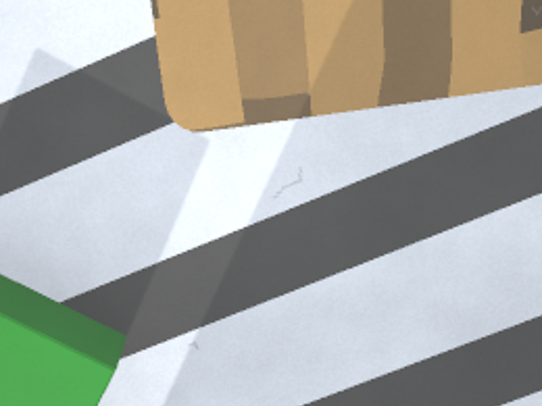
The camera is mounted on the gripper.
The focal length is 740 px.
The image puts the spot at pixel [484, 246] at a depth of 206 mm.
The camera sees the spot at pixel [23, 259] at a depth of 193 mm.
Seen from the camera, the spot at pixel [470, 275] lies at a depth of 206 mm.
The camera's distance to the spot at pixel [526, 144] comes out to 204 mm.
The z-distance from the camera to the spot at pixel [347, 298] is 204 mm.
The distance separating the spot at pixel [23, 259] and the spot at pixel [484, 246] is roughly 124 mm.
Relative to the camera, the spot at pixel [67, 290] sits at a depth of 195 mm.
